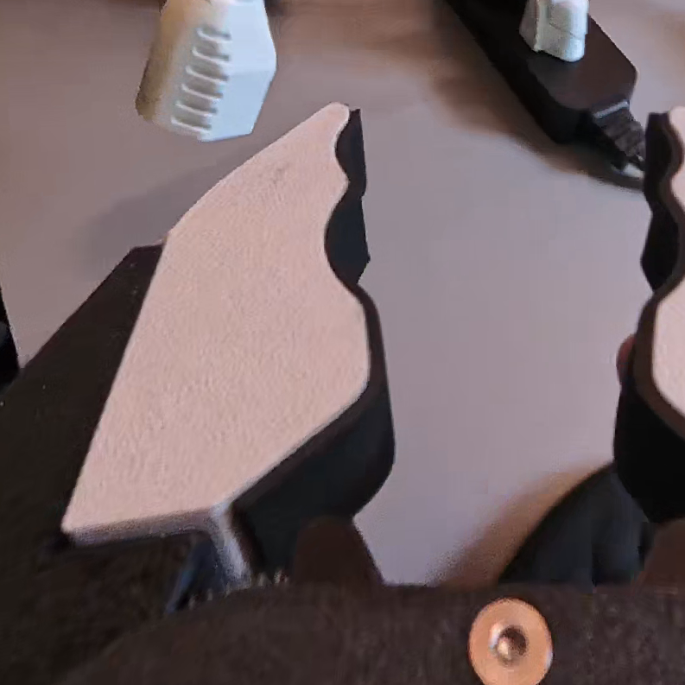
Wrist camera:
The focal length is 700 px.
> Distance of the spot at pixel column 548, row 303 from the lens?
The camera is 24 cm from the spot at pixel column 548, row 303.
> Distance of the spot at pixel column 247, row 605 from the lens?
The camera is 6 cm from the spot at pixel column 247, row 605.
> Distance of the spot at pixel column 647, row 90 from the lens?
The camera is 26 cm from the spot at pixel column 647, row 90.
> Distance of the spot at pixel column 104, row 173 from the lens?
The camera is 28 cm from the spot at pixel column 104, row 173.
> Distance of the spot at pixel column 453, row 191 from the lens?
The camera is 26 cm from the spot at pixel column 453, row 191.
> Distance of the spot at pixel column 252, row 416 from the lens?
The camera is 8 cm from the spot at pixel column 252, row 416.
